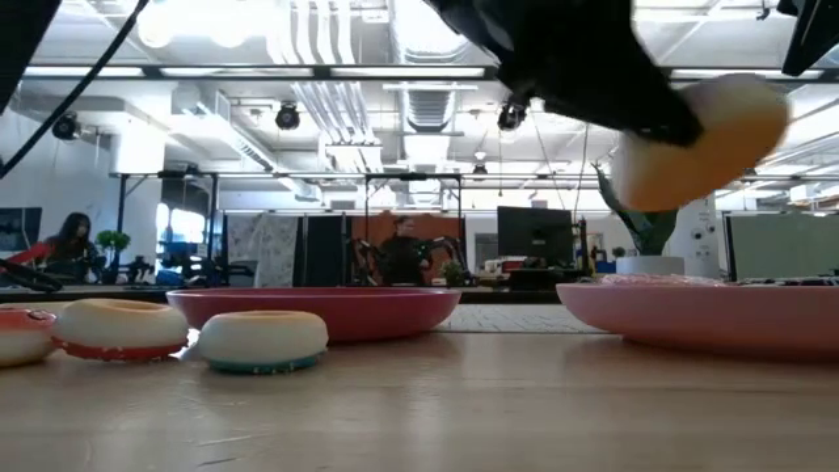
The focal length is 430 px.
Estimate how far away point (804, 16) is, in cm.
31.1
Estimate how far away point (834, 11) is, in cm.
26.3
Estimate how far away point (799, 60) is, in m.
0.309
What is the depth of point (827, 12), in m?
0.265
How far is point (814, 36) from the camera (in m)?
0.270
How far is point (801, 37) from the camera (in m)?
0.310
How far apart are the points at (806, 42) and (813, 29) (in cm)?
0.8
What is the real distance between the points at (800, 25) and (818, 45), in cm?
5.9
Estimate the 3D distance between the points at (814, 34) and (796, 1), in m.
0.086
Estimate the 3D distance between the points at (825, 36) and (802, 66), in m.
0.046
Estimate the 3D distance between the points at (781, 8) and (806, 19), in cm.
7.1
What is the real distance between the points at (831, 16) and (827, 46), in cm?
5.2
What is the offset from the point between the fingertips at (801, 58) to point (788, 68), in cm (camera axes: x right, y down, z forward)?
0.7, 0.0, 1.9
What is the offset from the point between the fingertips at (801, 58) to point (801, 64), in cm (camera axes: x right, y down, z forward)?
1.4, -0.2, 1.6
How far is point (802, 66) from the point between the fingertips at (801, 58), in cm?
2.1
